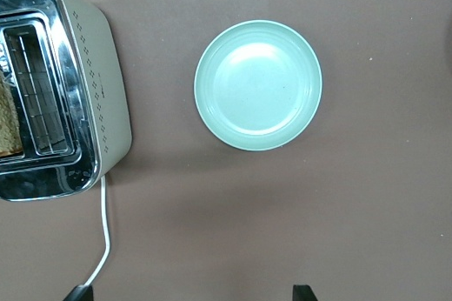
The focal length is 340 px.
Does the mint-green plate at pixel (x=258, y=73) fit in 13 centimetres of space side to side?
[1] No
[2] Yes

1

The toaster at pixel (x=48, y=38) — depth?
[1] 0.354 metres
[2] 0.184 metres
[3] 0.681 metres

1

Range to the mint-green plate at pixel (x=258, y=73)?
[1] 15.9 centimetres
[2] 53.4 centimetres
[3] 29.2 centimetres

2

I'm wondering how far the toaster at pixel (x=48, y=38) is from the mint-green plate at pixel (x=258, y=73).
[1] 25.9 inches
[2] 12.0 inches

2

